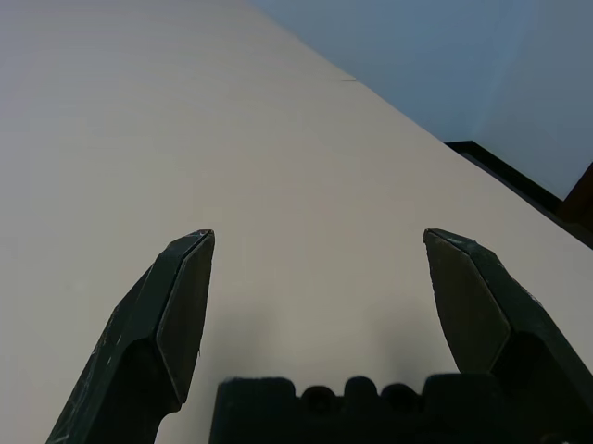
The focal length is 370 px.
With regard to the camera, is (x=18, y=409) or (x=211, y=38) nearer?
(x=18, y=409)

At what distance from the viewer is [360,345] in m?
0.170

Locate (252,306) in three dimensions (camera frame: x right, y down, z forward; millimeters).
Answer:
(-19, 42, 181)

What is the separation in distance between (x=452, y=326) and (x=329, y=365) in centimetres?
7.5

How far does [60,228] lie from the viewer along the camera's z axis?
0.208 metres

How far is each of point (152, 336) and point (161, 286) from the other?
1.5 centimetres

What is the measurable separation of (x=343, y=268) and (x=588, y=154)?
1.265 meters

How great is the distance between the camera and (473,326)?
0.089m

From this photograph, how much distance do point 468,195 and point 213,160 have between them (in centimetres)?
20.6

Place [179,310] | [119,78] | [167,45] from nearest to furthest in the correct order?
1. [179,310]
2. [119,78]
3. [167,45]

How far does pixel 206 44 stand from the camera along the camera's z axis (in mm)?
563

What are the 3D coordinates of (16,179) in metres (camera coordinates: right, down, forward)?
(-0.181, -0.028, 0.238)

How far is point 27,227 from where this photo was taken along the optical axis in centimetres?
20.6

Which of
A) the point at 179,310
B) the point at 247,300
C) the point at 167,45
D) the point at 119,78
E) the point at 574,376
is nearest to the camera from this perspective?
the point at 574,376

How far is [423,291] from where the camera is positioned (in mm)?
203

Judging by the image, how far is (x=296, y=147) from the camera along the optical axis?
0.322 m

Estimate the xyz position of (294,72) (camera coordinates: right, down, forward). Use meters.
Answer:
(0.004, -0.204, 0.498)

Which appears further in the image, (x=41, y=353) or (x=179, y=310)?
(x=41, y=353)

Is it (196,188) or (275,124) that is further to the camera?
(275,124)

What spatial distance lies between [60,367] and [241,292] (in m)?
0.082

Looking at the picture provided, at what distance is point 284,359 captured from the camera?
0.161 m

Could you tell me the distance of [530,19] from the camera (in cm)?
114.3

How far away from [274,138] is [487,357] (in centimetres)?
27.6
